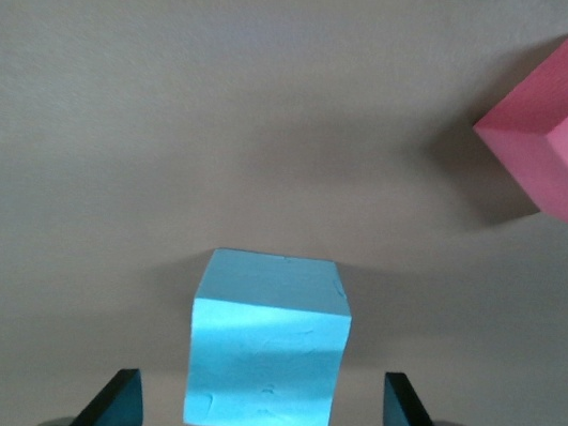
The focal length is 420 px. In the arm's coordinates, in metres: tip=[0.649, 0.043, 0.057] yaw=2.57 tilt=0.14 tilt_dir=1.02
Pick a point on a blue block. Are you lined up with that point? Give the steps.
Blue block: at (271, 317)
Spot straight below the gripper: (266, 376)
Gap right in the picture ≈ 0.002 m
Gap up in the picture ≈ 0.026 m
Picture right, in the arm's axes = (cos(yaw), sin(yaw)) = (cos(2.57), sin(2.57)) = (-0.841, 0.541)
Picture up, in the arm's axes = (-sin(yaw), cos(yaw)) = (-0.541, -0.841)
Move = gap right * picture right + gap up * picture up = 0.002 * (-0.841, 0.541) + 0.026 * (-0.541, -0.841) = (-0.016, -0.021) m
New position = tip + move = (0.649, 0.043) + (-0.016, -0.021) = (0.633, 0.022) m
Distance to move = sqrt((-0.016)^2 + (-0.021)^2) = 0.026 m
Lined up (within 0.02 m)? 0.026 >= 0.02, so no
